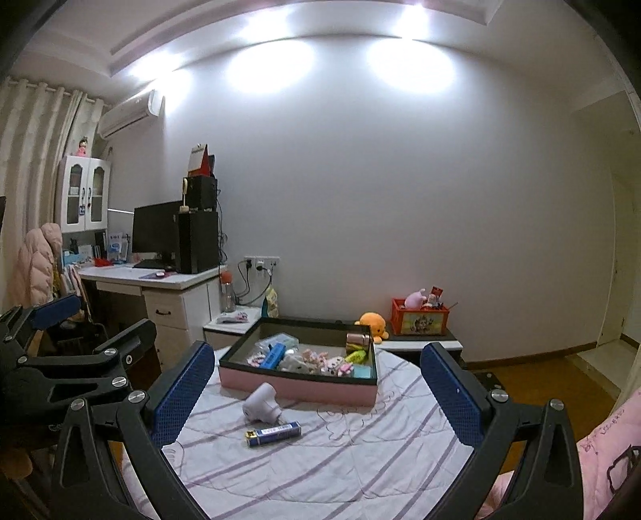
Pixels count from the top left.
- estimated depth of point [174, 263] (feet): 4.8
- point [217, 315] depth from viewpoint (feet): 4.8
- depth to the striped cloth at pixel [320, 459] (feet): 0.8
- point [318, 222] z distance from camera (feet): 4.9
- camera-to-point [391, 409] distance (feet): 1.2
